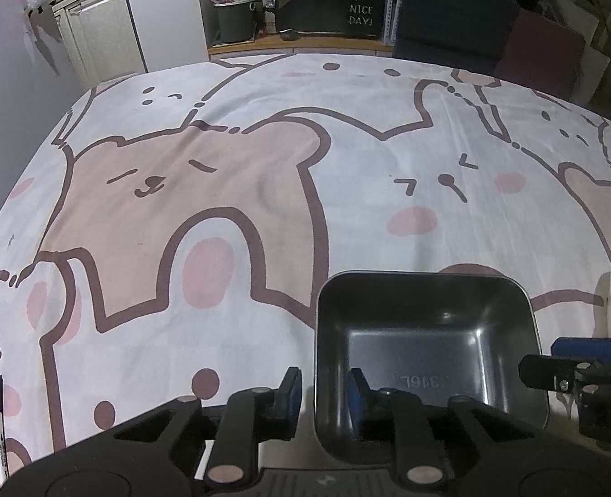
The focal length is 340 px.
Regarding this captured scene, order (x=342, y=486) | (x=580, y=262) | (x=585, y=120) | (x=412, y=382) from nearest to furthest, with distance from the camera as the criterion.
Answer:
(x=342, y=486) < (x=412, y=382) < (x=580, y=262) < (x=585, y=120)

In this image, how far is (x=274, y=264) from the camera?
258mm

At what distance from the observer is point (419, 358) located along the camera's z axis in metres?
0.200

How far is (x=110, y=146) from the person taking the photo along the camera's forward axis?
36.7 cm

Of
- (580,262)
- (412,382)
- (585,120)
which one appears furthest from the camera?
(585,120)

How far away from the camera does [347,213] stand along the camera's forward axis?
285 millimetres

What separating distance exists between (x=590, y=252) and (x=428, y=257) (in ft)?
0.661

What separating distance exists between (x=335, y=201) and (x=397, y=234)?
0.061m

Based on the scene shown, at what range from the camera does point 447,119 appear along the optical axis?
14.76 inches

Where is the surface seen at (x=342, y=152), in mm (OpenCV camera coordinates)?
(37, -98, 334)

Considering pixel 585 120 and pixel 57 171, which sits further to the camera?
pixel 585 120

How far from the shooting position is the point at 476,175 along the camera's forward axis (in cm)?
31.8

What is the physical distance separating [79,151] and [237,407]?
0.443m

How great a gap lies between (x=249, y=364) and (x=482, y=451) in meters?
0.177

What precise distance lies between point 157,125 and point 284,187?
0.704ft

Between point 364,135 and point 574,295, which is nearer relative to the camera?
point 574,295

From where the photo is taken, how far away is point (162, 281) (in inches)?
9.92

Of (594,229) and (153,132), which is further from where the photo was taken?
(153,132)

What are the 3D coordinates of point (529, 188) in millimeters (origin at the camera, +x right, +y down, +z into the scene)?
(245, -75, 312)

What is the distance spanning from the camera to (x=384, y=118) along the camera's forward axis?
0.371 m

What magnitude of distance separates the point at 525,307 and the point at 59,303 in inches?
14.24

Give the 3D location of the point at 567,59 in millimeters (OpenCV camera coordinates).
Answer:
(1517, -1230, 1335)

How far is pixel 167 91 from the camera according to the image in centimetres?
43.9
